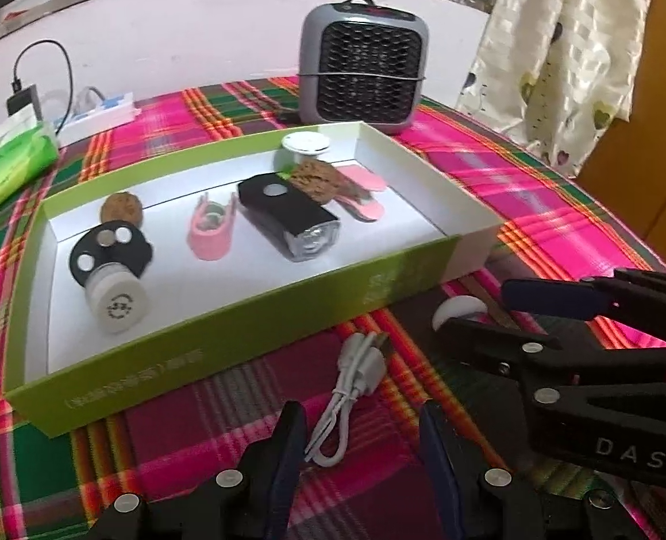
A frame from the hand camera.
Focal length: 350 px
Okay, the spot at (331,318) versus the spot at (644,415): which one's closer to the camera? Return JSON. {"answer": "spot at (644,415)"}
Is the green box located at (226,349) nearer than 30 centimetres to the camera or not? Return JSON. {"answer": true}
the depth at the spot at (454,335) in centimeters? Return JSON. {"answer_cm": 13.8}
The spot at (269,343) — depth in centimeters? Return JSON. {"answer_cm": 13.9}
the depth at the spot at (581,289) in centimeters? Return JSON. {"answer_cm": 13.7}
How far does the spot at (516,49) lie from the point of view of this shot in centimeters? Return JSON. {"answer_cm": 58.0}
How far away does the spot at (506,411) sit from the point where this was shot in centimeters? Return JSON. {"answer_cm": 13.1}
